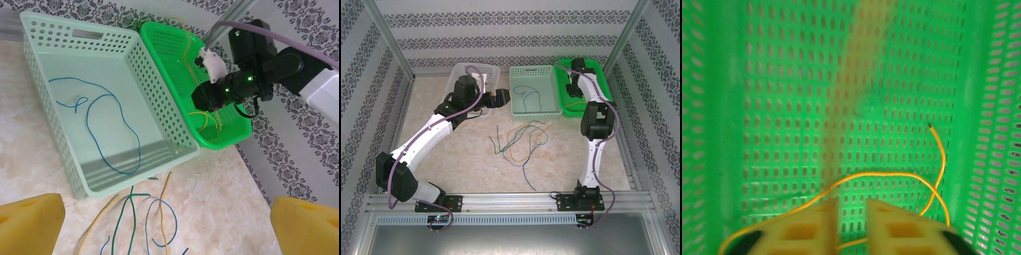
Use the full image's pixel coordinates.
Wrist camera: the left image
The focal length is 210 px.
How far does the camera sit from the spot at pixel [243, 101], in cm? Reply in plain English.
The spot at pixel [243, 101] has a depth from the camera of 41.3 centimetres.
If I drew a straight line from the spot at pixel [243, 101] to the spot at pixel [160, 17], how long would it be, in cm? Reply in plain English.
Taking depth into account, the spot at pixel [243, 101] and the spot at pixel [160, 17] are 35.3 centimetres apart.
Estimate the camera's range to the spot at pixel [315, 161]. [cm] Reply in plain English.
From the viewpoint of this photo, the spot at pixel [315, 161] is 59.5 centimetres away.
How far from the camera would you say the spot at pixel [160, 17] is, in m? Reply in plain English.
The estimated depth of the spot at pixel [160, 17] from the camera is 0.584 metres.
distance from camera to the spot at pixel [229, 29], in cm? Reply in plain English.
In this image, the depth of the spot at pixel [229, 29] is roughly 71.1 centimetres.
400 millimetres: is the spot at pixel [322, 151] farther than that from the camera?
yes
